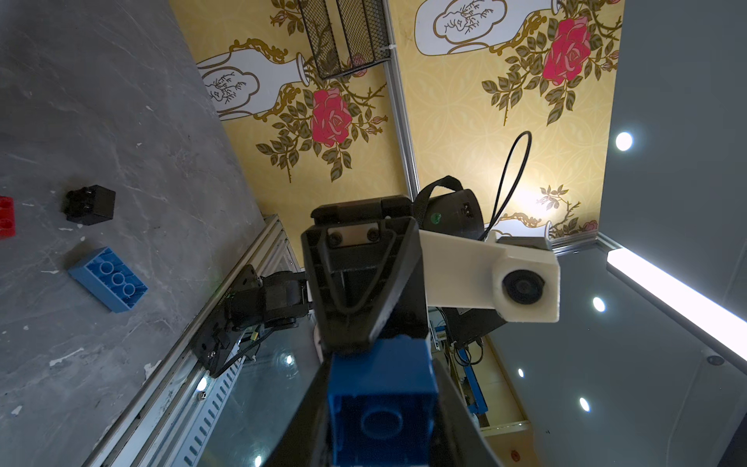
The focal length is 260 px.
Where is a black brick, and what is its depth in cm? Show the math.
Pixel: (90, 204)
Opposite edges: (88, 186), (88, 225)
Apparent size = 225 - 186 = 39 px
Actual size ~ 4.0 cm
Distance = focal length * actual size / apparent size = 260 * 4.0 / 39 = 26.7 cm
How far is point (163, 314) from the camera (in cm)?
35.4
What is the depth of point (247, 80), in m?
0.617
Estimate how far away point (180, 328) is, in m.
0.375
